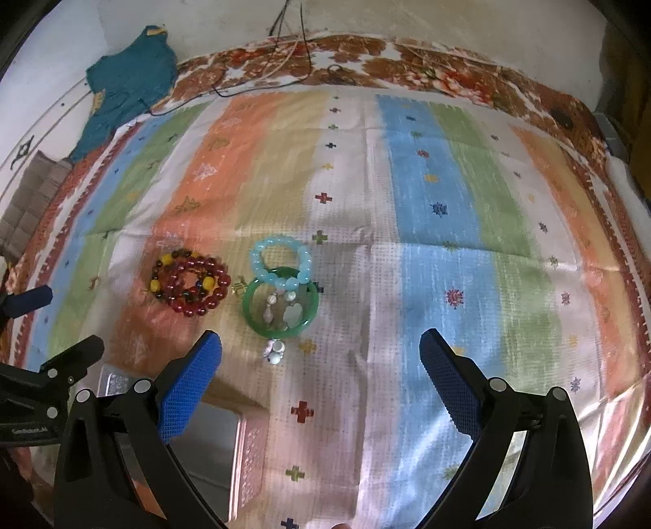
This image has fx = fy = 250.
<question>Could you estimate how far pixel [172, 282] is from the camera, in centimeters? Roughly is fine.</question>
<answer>24 cm</answer>
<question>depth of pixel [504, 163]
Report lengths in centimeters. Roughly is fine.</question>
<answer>34 cm</answer>
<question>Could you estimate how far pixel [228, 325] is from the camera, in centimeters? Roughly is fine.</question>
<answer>23 cm</answer>
